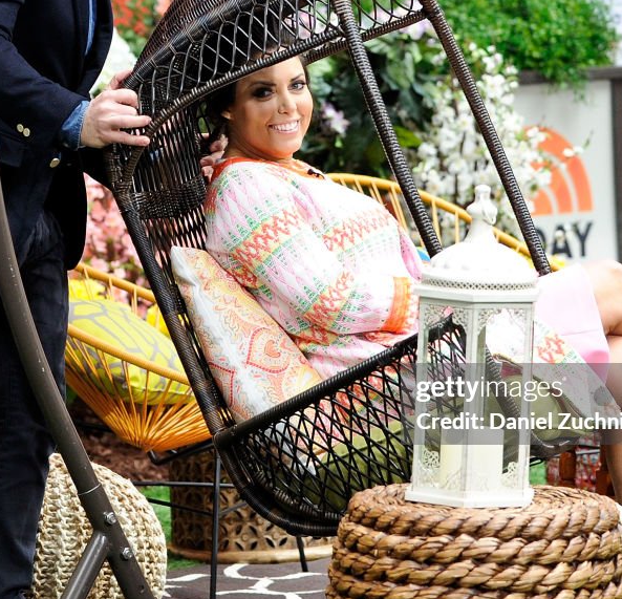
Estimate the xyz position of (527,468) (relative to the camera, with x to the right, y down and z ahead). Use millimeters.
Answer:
(306, 239, 5058)

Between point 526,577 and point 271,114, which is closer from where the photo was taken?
point 526,577

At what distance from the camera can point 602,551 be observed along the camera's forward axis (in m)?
4.78

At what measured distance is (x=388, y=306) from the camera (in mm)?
6522

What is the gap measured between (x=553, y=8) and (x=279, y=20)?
7.29 meters

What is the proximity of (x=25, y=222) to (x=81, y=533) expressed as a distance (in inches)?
39.3

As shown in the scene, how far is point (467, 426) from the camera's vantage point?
5025 mm

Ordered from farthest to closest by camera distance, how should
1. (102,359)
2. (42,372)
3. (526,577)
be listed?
(102,359) → (42,372) → (526,577)

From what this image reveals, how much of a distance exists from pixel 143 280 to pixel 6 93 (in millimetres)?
4897

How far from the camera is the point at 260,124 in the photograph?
674cm

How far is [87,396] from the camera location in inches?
320

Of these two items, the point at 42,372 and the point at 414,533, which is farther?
the point at 42,372

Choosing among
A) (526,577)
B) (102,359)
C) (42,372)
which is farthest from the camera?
(102,359)

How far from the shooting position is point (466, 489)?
490 cm

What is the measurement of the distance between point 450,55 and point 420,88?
500 centimetres

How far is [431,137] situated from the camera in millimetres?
11962

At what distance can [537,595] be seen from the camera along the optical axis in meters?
4.67

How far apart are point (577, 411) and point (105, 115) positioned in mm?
943

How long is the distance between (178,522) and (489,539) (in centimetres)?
403

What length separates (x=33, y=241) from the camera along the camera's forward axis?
21.2 ft

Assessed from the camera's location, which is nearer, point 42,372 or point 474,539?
point 474,539

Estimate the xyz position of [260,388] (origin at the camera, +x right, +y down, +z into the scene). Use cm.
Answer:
(-9, 15, 618)

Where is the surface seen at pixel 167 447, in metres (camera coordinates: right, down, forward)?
(-0.32, 0.33, 8.05)
